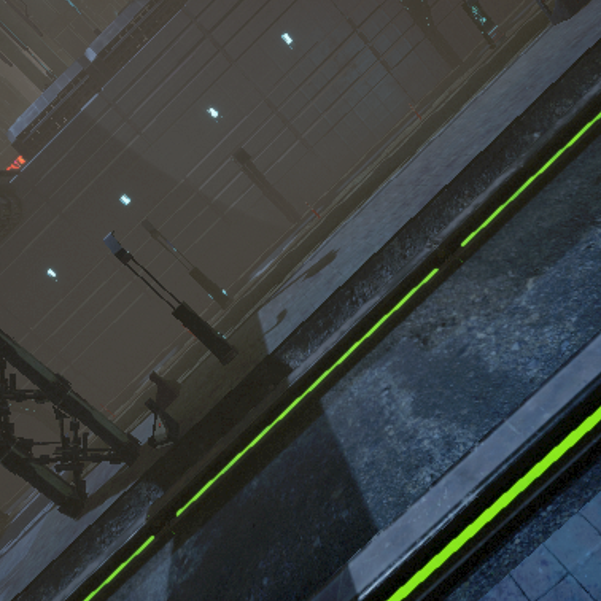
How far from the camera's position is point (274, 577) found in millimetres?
9004

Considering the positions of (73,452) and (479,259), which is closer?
(479,259)

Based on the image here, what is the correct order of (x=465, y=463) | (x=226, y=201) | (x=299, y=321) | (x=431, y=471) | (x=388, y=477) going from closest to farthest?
1. (x=465, y=463)
2. (x=431, y=471)
3. (x=388, y=477)
4. (x=299, y=321)
5. (x=226, y=201)

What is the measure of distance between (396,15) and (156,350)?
890 inches

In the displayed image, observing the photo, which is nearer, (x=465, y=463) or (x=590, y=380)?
(x=590, y=380)

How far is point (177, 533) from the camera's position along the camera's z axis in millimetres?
13014

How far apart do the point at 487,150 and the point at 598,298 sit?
7189mm

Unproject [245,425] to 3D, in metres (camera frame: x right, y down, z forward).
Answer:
(-1.41, 3.13, 12.94)

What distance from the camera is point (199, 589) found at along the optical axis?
1043 centimetres

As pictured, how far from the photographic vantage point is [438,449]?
27.6 feet

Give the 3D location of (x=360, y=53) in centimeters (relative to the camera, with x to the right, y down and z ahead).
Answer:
(317, -1335, 2706)

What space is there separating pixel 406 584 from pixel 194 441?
360 inches

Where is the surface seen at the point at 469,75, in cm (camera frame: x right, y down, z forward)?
(771, -1034, 2322)

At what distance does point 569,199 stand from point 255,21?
2074 centimetres

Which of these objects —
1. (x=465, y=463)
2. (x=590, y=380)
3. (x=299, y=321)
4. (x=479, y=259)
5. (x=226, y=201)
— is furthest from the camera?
(x=226, y=201)

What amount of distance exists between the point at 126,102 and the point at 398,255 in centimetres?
1870

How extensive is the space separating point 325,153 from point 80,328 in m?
16.8

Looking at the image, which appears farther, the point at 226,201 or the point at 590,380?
the point at 226,201

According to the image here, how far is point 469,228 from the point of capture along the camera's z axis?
1275 cm

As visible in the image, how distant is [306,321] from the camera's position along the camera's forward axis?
47.5 ft

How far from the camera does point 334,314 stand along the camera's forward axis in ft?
47.0

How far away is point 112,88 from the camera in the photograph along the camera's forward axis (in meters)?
25.4

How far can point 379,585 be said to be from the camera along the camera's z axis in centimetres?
630
